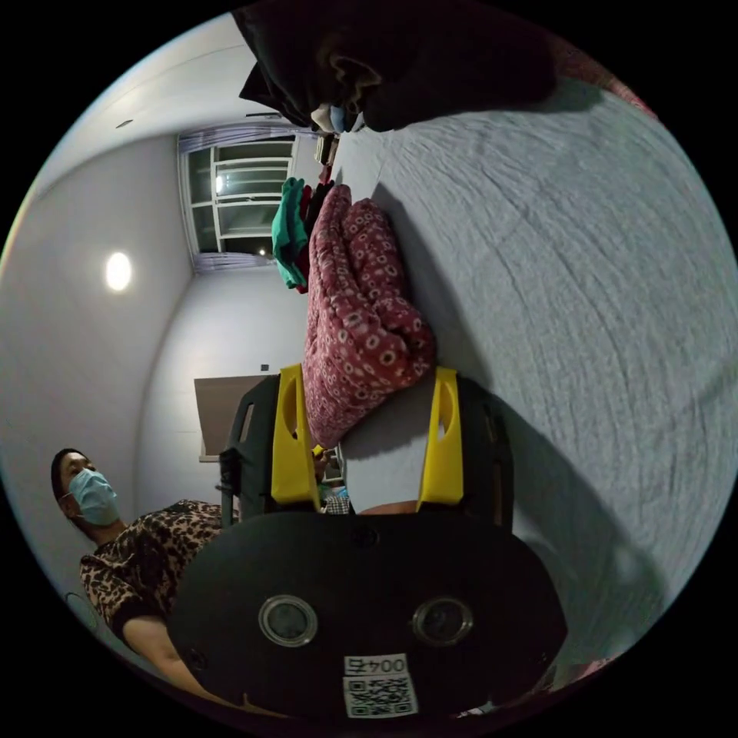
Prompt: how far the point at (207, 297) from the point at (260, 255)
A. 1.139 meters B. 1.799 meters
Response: A

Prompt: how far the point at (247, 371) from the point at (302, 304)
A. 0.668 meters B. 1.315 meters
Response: B

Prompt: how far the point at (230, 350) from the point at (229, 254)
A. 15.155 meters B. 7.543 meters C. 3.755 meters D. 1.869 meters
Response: D

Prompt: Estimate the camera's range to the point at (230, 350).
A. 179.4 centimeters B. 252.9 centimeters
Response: B

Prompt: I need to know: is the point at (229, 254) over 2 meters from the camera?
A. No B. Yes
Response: B

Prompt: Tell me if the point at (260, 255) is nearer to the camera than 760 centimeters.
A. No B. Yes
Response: B

